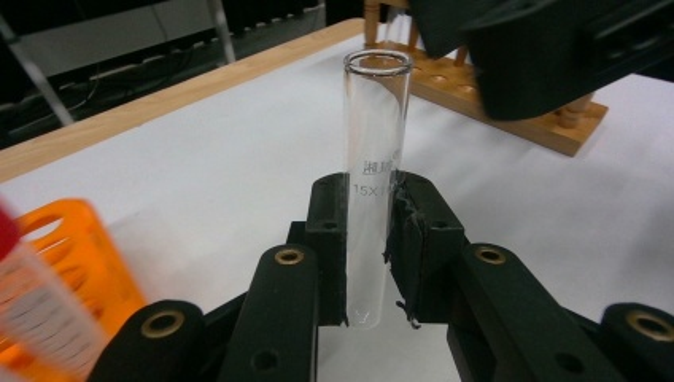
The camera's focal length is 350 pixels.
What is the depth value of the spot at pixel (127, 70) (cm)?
The camera is separated from the spot at pixel (127, 70) by 182 centimeters.

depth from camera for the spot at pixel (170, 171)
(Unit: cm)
Looking through the camera, the spot at pixel (170, 171) is about 27 centimeters away.

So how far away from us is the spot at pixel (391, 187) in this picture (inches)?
Measured from the camera, the spot at pixel (391, 187) is 3 inches away.

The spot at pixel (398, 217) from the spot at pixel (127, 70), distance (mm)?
Straight-line distance, the spot at pixel (398, 217) to the spot at pixel (127, 70): 2167 millimeters.

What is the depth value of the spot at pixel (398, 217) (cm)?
In camera coordinates, the spot at pixel (398, 217) has a depth of 9 centimeters.

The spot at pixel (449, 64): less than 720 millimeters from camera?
yep

